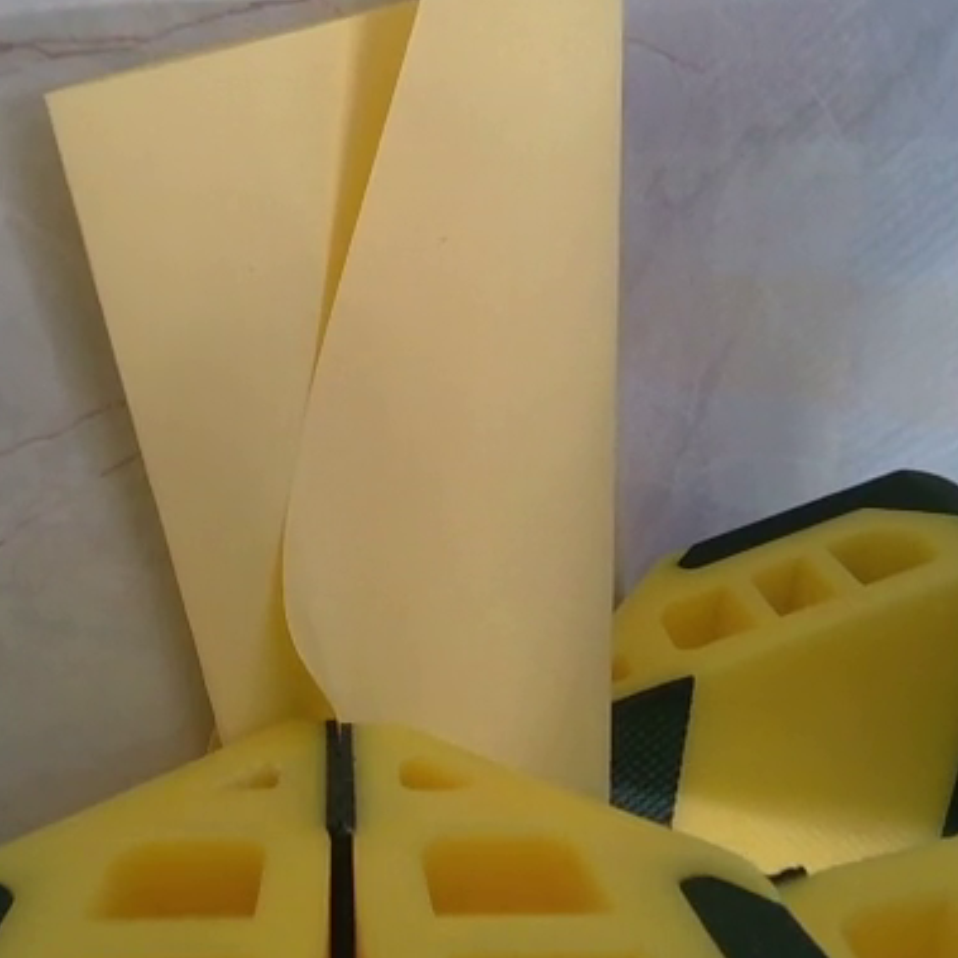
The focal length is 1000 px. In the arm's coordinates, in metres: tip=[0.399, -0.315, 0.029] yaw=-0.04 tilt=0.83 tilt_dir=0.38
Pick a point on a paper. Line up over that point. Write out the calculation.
Paper: pixel (433, 486)
Where the gripper would land: (288, 749)
Gap right in the image ≈ 0.011 m
Gap up in the image ≈ 0.026 m
Image right, in the arm's axes = (cos(yaw), sin(yaw)) = (cos(-0.04), sin(-0.04)) = (0.999, -0.040)
Image up, in the arm's axes = (-sin(yaw), cos(yaw)) = (0.040, 0.999)
Move = gap right × image right + gap up × image up = 0.011 × (0.999, -0.040) + 0.026 × (0.040, 0.999) = (0.012, 0.026) m
Target = tip + move = (0.399, -0.315) + (0.012, 0.026) = (0.411, -0.289) m
Distance to move = √(0.012² + 0.026²) = 0.029 m
Lined up to begin with (within 0.02 m)? 0.029 ≥ 0.02, so no
